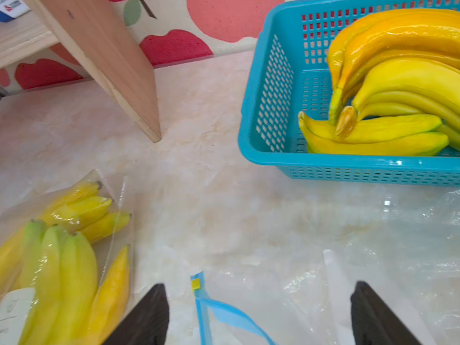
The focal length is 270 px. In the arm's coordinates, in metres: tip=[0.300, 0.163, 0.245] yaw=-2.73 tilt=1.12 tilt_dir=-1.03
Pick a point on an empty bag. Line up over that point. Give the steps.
Empty bag: pixel (457, 267)
Where the gripper would land: (312, 341)
Gap right in the image ≈ 0.154 m
Gap up in the image ≈ 0.060 m
Image right, in the arm's axes = (cos(yaw), sin(yaw)) = (cos(-2.73), sin(-2.73)) = (-0.916, -0.400)
Image up, in the arm's axes = (-sin(yaw), cos(yaw)) = (0.400, -0.916)
Move = gap right · image right + gap up · image up = 0.154 · (-0.916, -0.400) + 0.060 · (0.400, -0.916) = (-0.117, -0.117) m
Goal = tip + move = (0.300, 0.163) + (-0.117, -0.117) = (0.183, 0.046) m
Length of the move = √((-0.117)² + (-0.117)²) = 0.165 m
Lined up already (within 0.02 m)? 0.165 ≥ 0.02, so no
